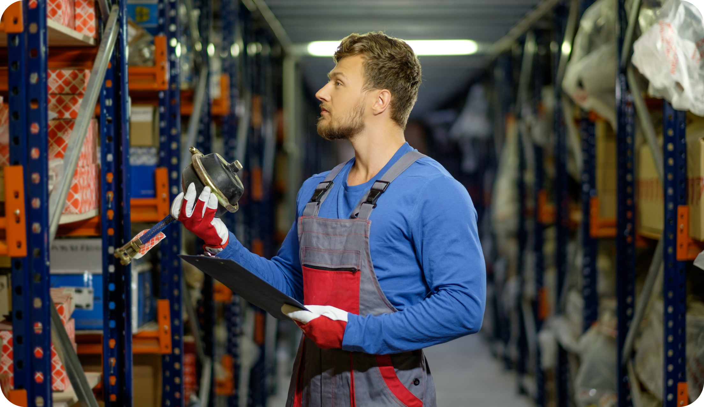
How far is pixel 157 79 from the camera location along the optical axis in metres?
2.72

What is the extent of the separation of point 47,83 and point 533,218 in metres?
4.59

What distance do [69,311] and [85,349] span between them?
0.49 meters

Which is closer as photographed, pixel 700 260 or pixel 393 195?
pixel 393 195

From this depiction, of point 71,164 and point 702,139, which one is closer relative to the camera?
point 71,164

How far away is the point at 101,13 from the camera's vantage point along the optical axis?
6.79ft

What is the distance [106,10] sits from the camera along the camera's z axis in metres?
2.07

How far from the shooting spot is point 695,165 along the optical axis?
256cm

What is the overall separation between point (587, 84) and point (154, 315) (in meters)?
2.78

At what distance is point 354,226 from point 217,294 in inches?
101

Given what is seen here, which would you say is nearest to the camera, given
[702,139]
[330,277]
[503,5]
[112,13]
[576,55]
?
[330,277]

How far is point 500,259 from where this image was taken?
23.2 ft

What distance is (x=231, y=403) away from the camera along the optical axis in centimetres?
409

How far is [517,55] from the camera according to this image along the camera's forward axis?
604 cm

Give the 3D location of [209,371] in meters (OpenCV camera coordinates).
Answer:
(-0.84, 0.99, 3.44)

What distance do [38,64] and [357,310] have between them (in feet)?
3.60

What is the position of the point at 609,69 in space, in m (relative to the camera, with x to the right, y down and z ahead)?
(1.46, -0.76, 3.30)

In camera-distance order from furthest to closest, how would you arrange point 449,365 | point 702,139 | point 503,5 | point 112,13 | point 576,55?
point 449,365 → point 503,5 → point 576,55 → point 702,139 → point 112,13

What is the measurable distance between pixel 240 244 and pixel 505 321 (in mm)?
5307

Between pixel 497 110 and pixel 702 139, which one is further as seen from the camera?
pixel 497 110

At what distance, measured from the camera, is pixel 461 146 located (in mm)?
10195

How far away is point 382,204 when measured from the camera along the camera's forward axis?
1752 mm

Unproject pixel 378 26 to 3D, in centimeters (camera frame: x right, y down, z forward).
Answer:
(26, -171, 566)
